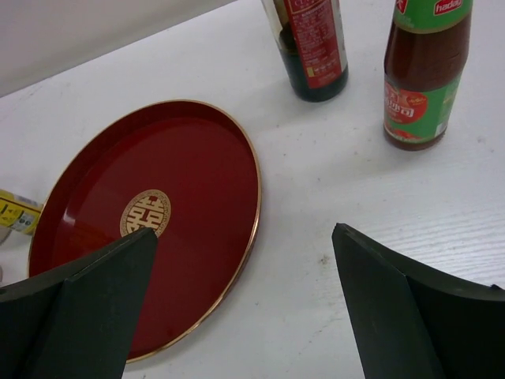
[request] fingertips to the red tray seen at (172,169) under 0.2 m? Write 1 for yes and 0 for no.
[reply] 0
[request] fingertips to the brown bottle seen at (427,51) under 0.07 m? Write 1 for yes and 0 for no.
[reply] 0
